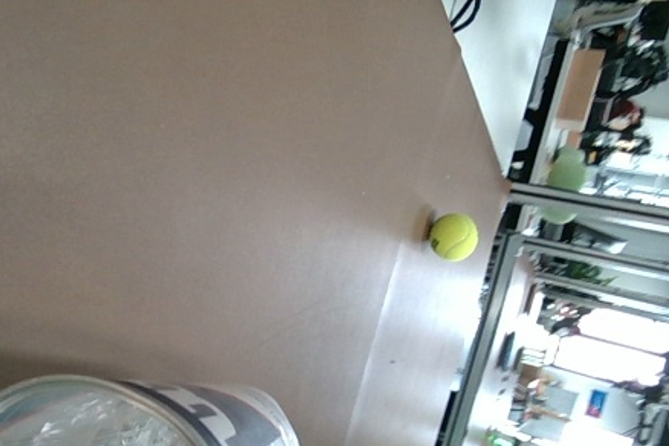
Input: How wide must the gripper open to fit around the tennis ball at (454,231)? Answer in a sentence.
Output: The width across the tennis ball at (454,231) works out to 2.6 in.
